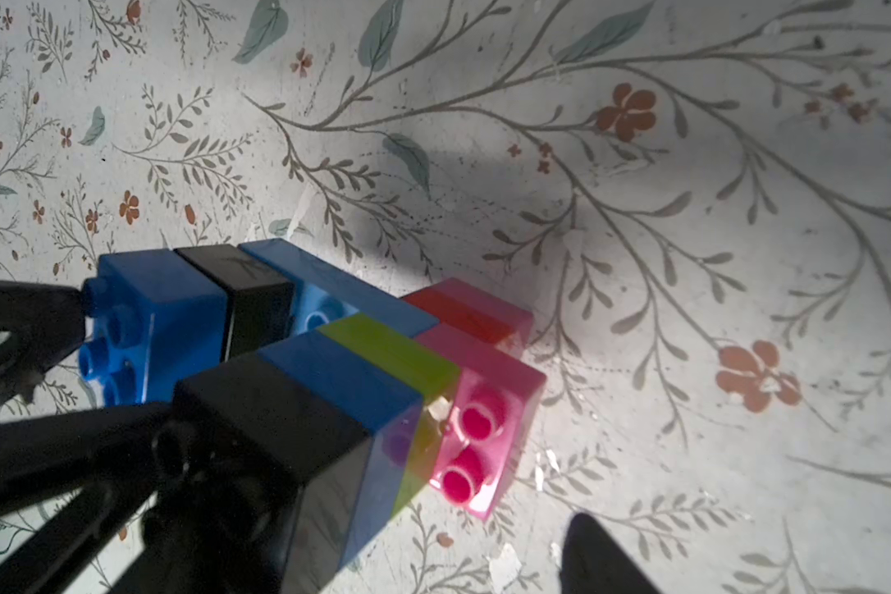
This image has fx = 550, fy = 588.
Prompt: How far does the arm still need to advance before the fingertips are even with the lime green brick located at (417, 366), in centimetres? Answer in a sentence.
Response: Counting only the direction the gripper points, the lime green brick located at (417, 366) is ahead of the jaw tips by 3.5 cm.

